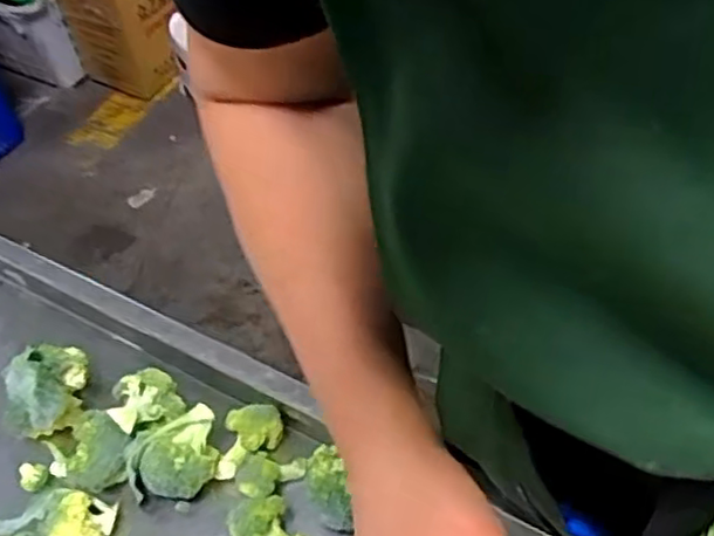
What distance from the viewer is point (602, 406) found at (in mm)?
244

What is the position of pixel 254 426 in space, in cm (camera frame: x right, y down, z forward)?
(-7.6, 11.7, 56.3)

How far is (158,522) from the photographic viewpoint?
0.554 metres

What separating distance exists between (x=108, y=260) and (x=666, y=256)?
1637 mm

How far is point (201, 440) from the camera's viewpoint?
1.817 feet

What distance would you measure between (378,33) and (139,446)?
41.1 cm

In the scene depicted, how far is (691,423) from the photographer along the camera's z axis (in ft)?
0.816

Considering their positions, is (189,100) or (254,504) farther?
(189,100)

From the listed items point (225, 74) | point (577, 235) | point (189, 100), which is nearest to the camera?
point (577, 235)

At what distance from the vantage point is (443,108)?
21.7cm

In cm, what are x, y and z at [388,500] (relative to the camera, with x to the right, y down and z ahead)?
(1.3, 9.4, 30.9)

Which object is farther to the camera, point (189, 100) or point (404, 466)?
point (189, 100)

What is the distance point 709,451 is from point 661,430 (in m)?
0.017

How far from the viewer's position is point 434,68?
8.40 inches

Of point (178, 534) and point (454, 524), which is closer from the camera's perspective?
point (454, 524)

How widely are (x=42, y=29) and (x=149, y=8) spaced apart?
0.992ft

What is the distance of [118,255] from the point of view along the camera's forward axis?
5.664 feet

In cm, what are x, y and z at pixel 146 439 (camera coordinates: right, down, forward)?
(-15.0, 12.2, 54.4)

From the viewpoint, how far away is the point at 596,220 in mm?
214

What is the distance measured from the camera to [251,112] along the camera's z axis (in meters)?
0.408

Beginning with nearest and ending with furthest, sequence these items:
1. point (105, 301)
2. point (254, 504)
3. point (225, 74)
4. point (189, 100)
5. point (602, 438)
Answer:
point (602, 438), point (225, 74), point (254, 504), point (105, 301), point (189, 100)

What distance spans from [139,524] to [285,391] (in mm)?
141

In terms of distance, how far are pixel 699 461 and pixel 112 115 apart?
2024mm
